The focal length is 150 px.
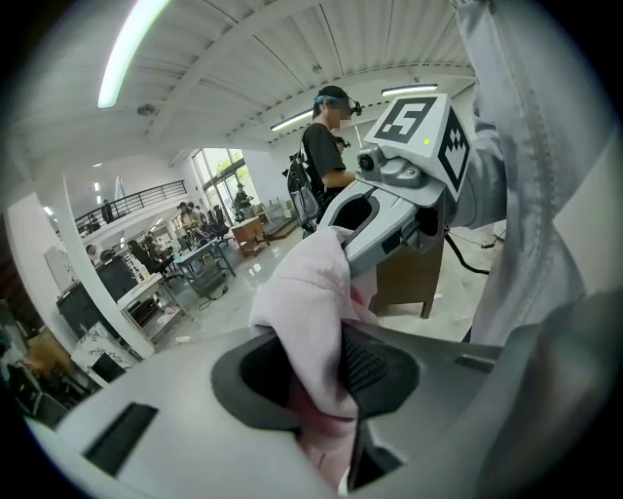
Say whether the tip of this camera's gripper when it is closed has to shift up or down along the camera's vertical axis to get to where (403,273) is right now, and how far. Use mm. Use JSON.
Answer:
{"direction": "down", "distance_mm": 96}

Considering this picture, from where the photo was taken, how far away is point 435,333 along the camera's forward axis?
2.514ft

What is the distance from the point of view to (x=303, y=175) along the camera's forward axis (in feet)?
2.531

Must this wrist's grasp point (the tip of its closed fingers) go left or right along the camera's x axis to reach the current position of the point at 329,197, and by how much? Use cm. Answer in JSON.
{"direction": "right", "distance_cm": 9.2}

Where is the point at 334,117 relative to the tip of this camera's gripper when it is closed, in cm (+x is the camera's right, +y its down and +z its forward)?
(12.8, -82.1, 57.4)

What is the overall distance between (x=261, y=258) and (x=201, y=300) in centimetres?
135.7

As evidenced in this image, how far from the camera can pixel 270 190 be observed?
481.7cm

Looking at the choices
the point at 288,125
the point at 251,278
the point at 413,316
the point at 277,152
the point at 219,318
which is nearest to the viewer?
the point at 413,316

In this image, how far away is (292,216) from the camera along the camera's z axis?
481.5cm

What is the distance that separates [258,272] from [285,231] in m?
1.722

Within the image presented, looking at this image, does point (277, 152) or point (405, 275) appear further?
point (277, 152)

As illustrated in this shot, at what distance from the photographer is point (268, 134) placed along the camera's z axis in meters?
3.457

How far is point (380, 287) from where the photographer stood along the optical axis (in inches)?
35.72

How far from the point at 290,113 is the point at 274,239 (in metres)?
3.119

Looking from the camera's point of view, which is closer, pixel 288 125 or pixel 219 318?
pixel 219 318

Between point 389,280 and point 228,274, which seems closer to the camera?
point 389,280

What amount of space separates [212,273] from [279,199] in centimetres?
339.0

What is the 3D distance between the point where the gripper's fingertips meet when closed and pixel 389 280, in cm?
90.4

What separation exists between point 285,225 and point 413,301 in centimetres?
381.6

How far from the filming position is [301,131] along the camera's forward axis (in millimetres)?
3760

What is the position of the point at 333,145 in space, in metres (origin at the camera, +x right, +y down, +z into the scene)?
(0.115, -0.529, 0.659)

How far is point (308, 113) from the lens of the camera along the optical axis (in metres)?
2.335

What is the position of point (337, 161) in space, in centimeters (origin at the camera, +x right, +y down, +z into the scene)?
(13.1, -43.5, 66.2)

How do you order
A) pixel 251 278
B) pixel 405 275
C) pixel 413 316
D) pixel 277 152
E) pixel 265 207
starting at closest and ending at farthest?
pixel 405 275
pixel 413 316
pixel 251 278
pixel 277 152
pixel 265 207

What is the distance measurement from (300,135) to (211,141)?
2.613 meters

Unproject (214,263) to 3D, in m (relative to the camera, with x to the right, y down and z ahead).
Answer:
(-1.794, 0.278, 2.445)

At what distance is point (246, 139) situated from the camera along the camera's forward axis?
3.208 metres
